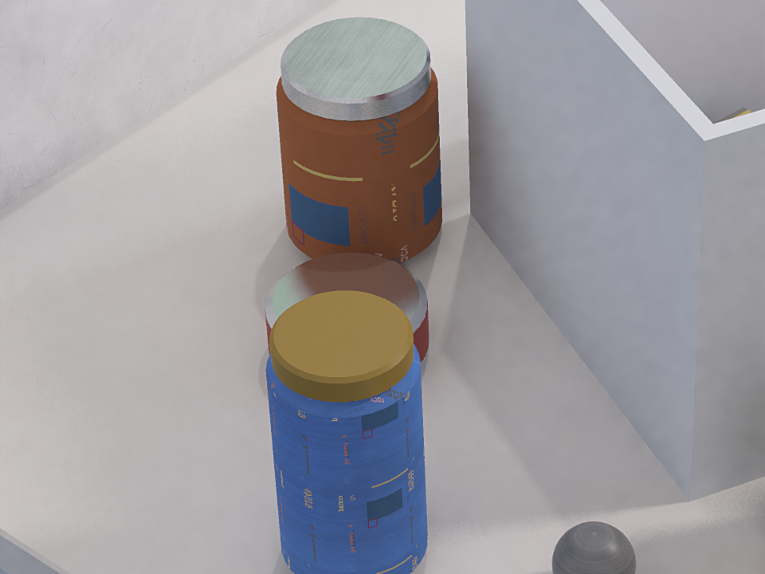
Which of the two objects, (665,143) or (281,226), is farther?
(281,226)

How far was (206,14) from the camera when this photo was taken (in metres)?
1.669

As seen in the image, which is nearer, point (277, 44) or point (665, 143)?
point (665, 143)

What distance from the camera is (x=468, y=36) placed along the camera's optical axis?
149.8cm

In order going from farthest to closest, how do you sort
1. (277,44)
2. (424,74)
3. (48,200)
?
1. (277,44)
2. (48,200)
3. (424,74)

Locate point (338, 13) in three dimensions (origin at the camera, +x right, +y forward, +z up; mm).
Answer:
(-27, 1739, 169)

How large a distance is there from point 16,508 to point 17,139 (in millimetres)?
264

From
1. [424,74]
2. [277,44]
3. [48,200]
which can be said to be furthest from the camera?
[277,44]

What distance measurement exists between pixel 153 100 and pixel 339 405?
44.0 cm

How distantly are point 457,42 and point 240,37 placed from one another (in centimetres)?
13.2

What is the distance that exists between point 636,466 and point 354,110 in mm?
239

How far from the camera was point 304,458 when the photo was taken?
4.241 feet

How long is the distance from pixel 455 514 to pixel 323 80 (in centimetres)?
24.8

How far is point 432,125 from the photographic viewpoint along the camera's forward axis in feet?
4.933

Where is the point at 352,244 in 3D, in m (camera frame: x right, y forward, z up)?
(-0.016, 1.522, 0.023)

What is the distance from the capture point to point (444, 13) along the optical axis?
173.5 centimetres

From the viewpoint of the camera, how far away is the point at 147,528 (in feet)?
4.558

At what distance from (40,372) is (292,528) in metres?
0.217

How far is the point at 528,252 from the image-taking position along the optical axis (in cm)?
150.5

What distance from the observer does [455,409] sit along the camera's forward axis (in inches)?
57.05

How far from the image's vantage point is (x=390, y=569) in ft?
4.387

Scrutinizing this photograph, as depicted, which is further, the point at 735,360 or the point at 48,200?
the point at 48,200

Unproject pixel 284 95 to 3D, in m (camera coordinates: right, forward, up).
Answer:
(-0.052, 1.500, 0.102)
